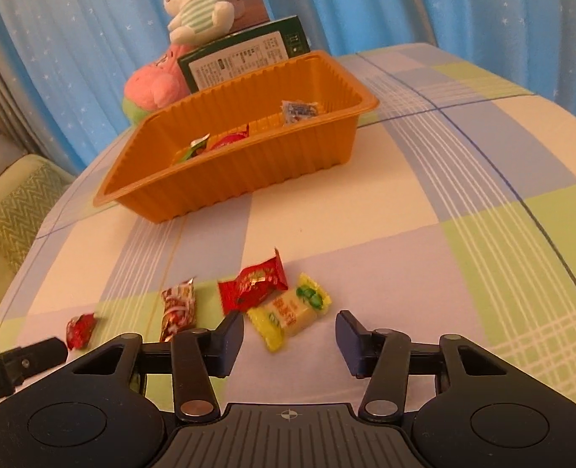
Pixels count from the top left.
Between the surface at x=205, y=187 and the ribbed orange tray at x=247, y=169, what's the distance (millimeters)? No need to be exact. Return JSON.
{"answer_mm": 42}
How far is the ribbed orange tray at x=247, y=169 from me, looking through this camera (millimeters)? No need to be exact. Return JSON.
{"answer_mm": 271}
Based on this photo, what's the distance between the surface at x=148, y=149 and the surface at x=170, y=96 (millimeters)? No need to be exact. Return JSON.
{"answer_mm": 177}
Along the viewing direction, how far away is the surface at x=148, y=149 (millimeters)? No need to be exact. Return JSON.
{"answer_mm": 369}
